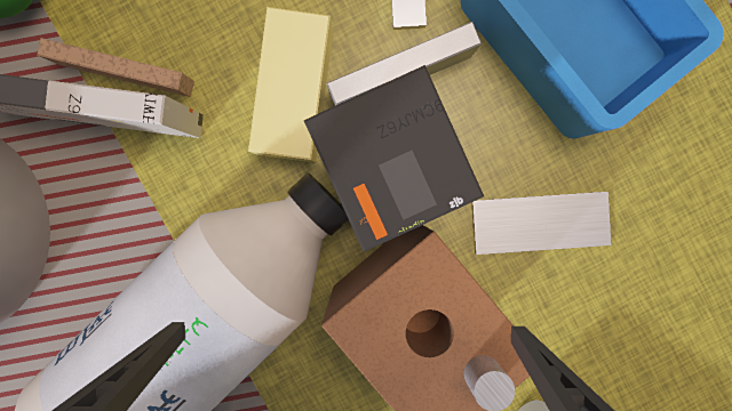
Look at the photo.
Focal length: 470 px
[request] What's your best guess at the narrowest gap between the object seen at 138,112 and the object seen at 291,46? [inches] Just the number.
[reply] 1.3
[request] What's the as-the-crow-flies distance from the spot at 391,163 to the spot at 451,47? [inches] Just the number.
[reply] 4.6
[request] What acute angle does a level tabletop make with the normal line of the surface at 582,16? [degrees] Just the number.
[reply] 90
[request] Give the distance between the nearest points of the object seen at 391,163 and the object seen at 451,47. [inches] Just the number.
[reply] 0.7
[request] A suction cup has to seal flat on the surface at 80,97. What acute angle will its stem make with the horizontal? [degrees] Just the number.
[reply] 90
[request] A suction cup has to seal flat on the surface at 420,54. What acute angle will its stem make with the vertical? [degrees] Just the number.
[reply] 0
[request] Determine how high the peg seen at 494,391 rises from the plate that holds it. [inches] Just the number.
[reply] 0.7
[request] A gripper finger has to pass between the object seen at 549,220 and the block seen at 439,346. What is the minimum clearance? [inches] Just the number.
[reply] 0.6
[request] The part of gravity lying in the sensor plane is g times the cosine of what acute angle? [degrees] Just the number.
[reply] 89
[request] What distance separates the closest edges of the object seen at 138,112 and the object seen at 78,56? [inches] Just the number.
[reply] 0.3
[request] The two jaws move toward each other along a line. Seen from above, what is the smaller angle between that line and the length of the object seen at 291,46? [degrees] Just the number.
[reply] 83
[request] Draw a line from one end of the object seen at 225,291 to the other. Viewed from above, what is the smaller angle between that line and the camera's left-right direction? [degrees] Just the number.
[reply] 44
